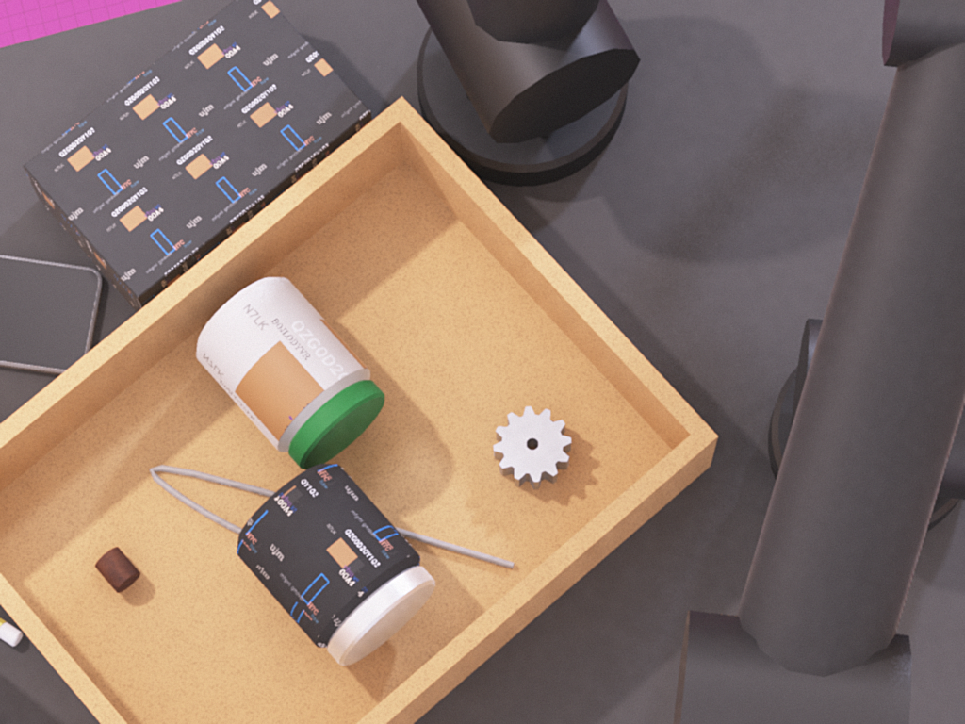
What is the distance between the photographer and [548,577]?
176.2 cm

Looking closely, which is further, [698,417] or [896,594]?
[698,417]

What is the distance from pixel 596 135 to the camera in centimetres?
188.5

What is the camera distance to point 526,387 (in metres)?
1.87

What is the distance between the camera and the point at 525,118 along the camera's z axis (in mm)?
1805

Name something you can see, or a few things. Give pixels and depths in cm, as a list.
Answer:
- jar (289,371): 179.6 cm
- cylinder (117,569): 182.1 cm

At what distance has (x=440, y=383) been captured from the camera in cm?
187.2

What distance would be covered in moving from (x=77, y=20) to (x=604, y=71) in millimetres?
1066

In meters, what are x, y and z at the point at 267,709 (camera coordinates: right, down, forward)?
(-0.135, 0.218, 1.814)

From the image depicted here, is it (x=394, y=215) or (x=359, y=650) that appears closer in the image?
(x=359, y=650)

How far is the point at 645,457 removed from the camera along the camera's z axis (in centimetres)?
185.7

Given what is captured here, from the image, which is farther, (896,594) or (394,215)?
(394,215)

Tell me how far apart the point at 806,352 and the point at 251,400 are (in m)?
0.35

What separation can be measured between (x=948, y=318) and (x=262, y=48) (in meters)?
0.64

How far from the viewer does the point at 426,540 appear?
1839 mm

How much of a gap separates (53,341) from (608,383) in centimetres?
36.2

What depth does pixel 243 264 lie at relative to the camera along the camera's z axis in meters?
1.85

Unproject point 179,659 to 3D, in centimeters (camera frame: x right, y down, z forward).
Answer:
(-19.1, 18.8, 182.4)
